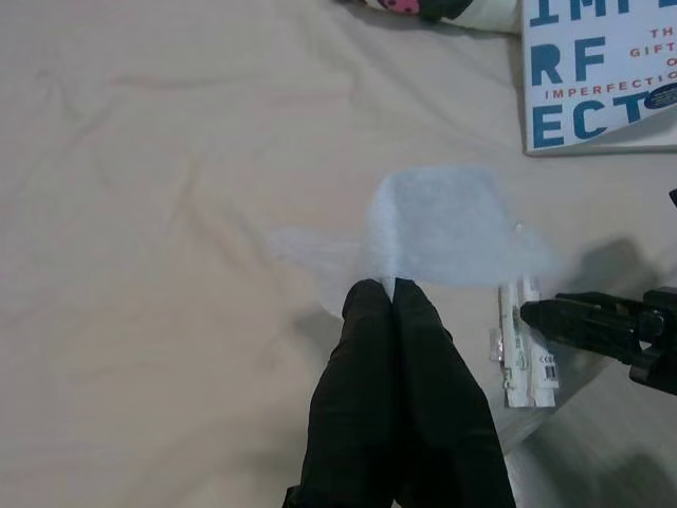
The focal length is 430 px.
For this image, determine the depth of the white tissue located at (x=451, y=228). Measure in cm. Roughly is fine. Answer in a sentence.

The white tissue located at (x=451, y=228) sits 12 cm from the camera.

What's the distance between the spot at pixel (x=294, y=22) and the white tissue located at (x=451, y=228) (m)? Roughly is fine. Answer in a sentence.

The direct distance between the spot at pixel (x=294, y=22) and the white tissue located at (x=451, y=228) works out to 0.49 m.

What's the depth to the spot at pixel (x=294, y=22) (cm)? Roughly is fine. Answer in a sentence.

The spot at pixel (x=294, y=22) sits 52 cm from the camera.

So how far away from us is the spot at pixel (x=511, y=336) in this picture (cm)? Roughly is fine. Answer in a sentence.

From the lens, the spot at pixel (x=511, y=336) is about 31 cm away.

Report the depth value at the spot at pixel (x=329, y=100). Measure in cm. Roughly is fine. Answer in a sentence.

The distance between the lens and the spot at pixel (x=329, y=100) is 45 cm.

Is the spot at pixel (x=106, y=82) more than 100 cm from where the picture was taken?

No

